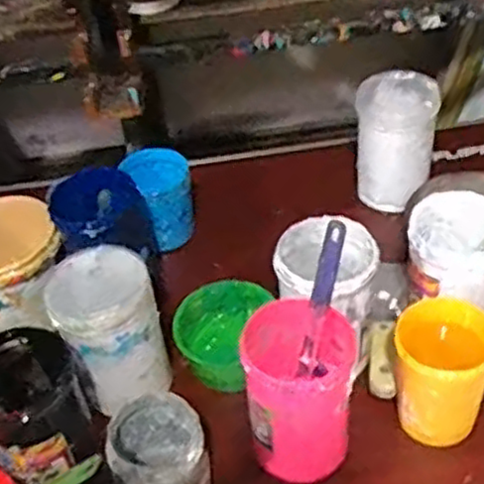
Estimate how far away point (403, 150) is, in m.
0.89
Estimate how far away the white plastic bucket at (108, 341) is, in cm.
72.4
